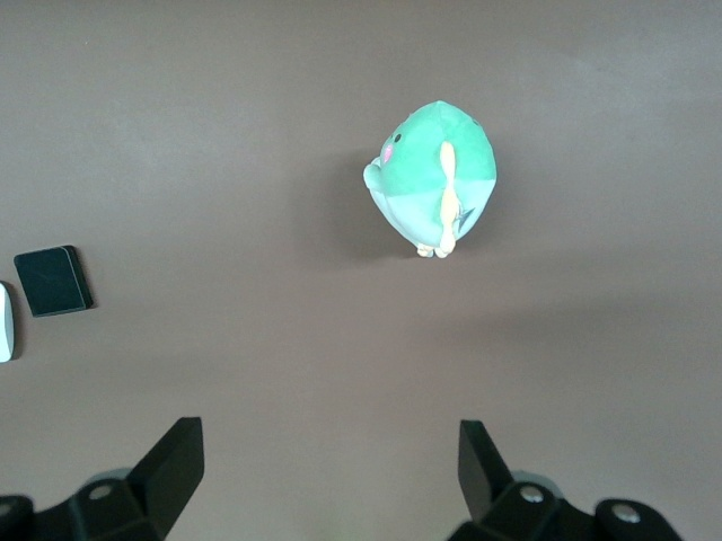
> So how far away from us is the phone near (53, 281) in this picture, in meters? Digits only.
0.552
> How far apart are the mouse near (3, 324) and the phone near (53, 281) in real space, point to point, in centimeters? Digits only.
9.2
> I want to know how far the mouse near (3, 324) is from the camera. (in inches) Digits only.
22.1
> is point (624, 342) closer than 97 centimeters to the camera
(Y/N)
Y.
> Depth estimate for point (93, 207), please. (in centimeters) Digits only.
54.8
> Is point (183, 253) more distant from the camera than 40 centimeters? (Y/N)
Y.
